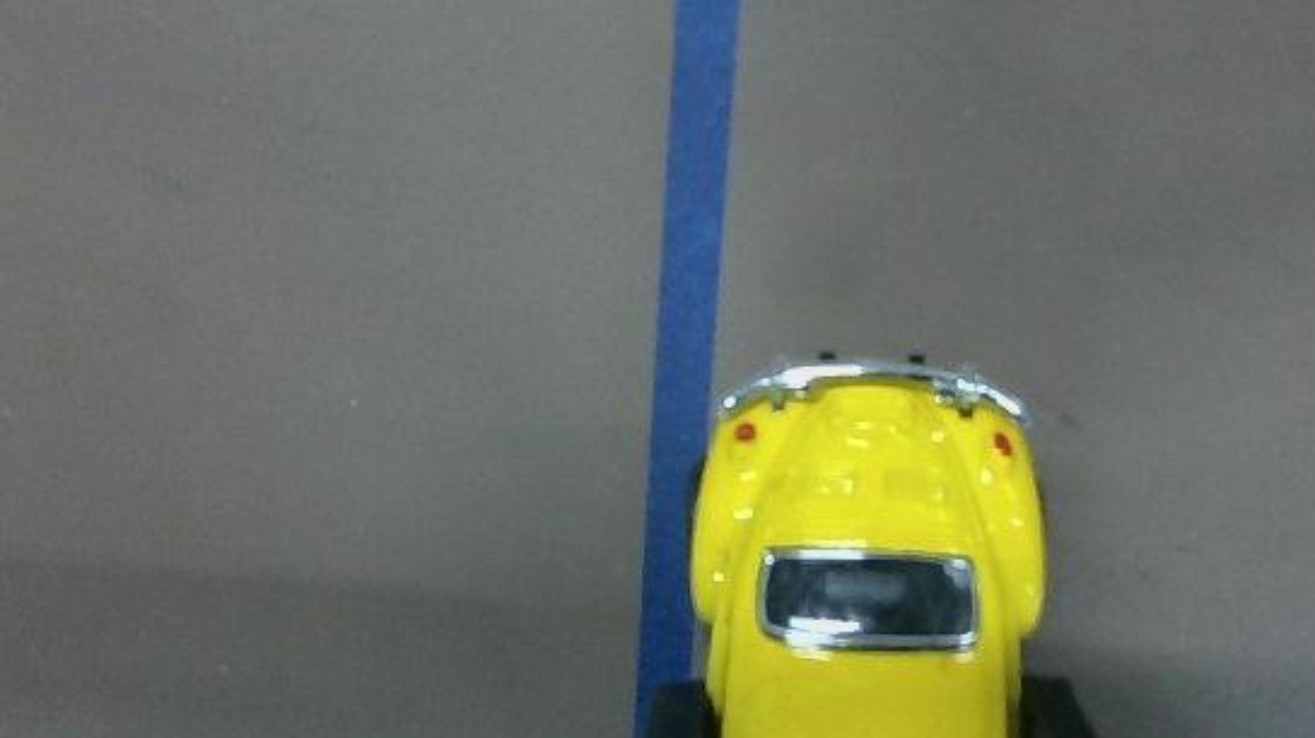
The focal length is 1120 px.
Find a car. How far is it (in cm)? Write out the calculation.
Position in the image: (865, 524)
Opposite edges: (710, 640), (1021, 640)
Apparent size = 1021 - 710 = 311 px
Physical size ≈ 3.9 cm
Depth = focal length · physical size / apparent size = 1120 · 3.9 / 311 = 14.0 cm
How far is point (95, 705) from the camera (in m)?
0.218
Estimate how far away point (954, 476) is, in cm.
13.9
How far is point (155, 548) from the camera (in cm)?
20.9
